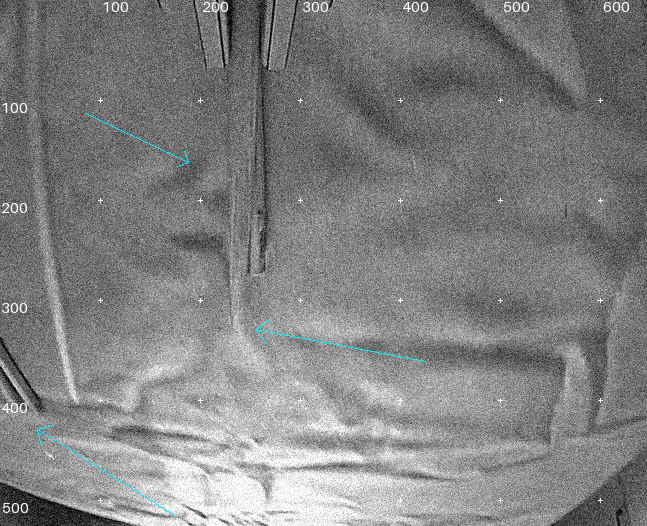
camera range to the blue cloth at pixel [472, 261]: 17 cm
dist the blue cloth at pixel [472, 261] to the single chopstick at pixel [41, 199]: 16 cm
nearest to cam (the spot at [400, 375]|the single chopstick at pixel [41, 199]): the single chopstick at pixel [41, 199]
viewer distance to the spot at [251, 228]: 16 cm
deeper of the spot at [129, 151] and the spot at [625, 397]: the spot at [625, 397]
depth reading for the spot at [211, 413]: 24 cm
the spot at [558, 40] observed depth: 12 cm
